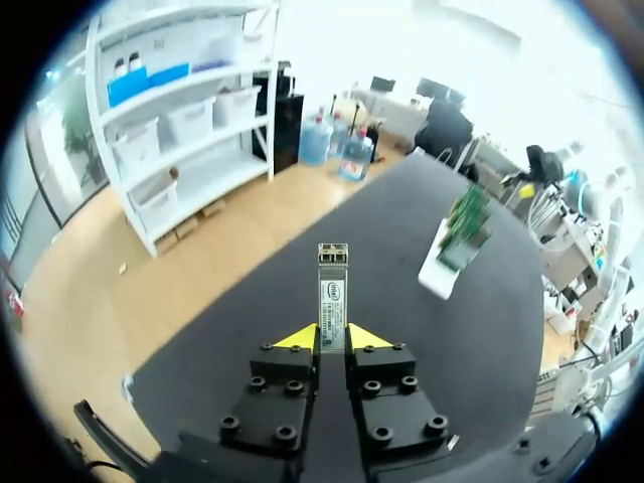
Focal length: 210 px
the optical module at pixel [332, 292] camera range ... 11.1 cm
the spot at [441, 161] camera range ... 173.1 cm
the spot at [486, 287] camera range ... 39.9 cm
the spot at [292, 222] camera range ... 144.5 cm
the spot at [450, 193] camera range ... 63.6 cm
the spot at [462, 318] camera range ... 34.0 cm
